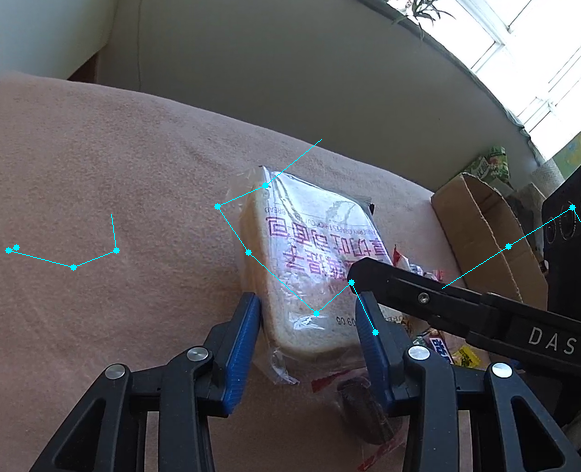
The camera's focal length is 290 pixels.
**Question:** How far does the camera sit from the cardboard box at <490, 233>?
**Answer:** I'd estimate 0.252 m.

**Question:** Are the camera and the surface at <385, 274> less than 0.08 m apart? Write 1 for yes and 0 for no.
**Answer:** 0

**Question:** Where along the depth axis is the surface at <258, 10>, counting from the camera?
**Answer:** 0.456 m, roughly.

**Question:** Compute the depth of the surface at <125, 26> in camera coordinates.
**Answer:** 0.427 m, roughly.

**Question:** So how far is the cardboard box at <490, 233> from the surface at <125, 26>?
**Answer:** My estimate is 0.771 m.

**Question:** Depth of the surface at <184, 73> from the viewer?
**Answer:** Close to 0.555 m.

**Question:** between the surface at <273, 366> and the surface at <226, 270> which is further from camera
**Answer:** The surface at <226, 270>, by depth.

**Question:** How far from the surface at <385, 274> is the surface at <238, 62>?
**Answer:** Estimated: 0.620 m.

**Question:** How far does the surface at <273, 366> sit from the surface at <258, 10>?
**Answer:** My estimate is 0.629 m.

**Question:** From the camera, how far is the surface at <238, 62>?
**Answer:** Looks like 0.556 m.

